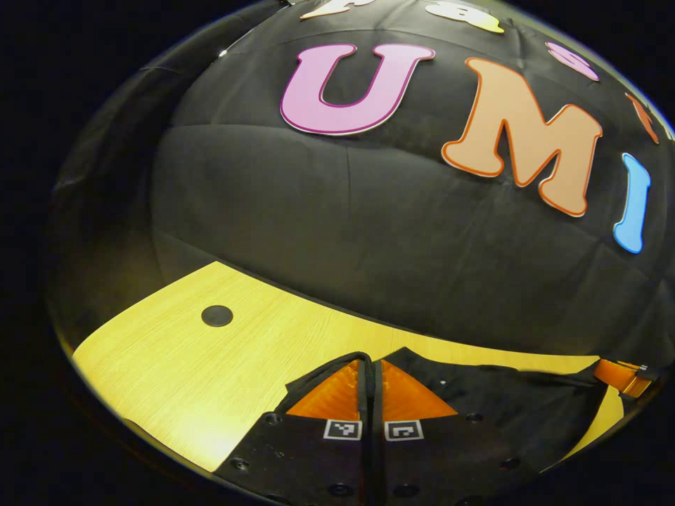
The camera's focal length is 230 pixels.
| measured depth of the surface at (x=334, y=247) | 16.6 in |
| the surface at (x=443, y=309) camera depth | 15.8 in |
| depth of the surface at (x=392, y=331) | 15.3 in |
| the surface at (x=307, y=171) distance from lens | 15.0 in |
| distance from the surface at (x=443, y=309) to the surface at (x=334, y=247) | 10.4 in |
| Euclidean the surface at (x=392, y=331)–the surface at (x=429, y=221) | 9.5 in |
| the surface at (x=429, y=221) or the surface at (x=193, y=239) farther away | the surface at (x=193, y=239) |
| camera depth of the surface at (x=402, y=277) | 15.9 in |
